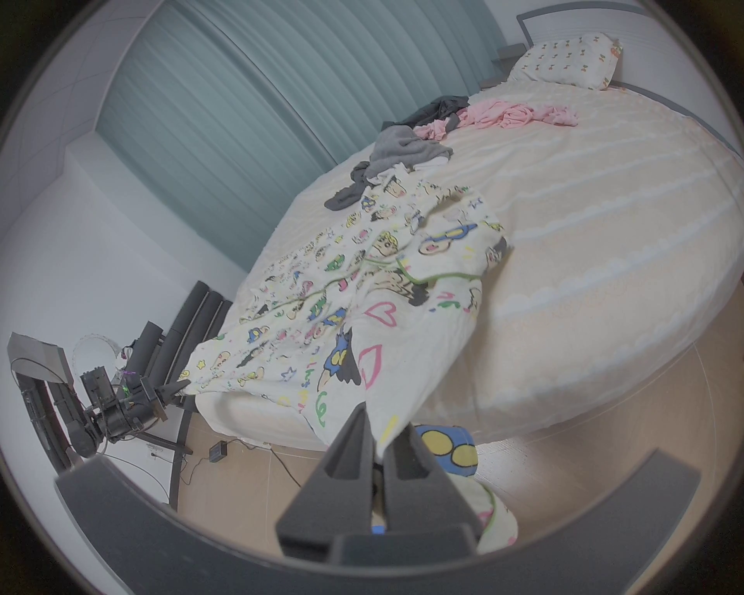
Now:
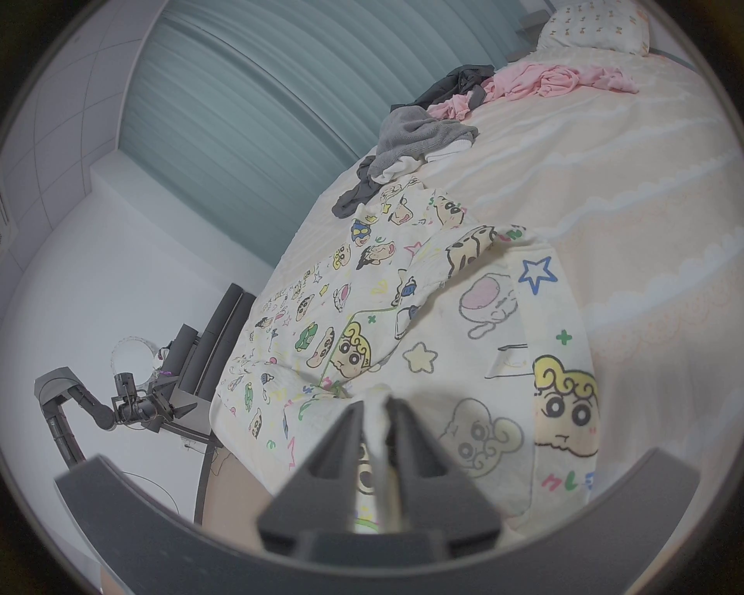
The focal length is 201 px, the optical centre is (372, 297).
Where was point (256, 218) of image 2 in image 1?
[228, 215]
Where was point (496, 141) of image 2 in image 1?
[465, 160]
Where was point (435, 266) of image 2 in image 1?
[436, 223]
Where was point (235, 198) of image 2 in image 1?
[209, 194]
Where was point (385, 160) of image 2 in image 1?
[381, 165]
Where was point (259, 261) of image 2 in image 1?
[226, 259]
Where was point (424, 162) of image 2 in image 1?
[412, 170]
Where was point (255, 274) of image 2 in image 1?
[223, 272]
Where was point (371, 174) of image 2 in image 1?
[367, 175]
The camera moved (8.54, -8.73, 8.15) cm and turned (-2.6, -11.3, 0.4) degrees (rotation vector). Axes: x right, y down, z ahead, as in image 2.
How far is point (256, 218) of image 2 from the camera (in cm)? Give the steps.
Match in image 1: (228, 215)
Lens distortion: too large to triangulate
Estimated depth ≈ 182.7 cm
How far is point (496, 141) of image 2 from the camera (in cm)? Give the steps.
Match in image 1: (465, 160)
Lens distortion: too large to triangulate
Estimated depth ≈ 21.2 cm
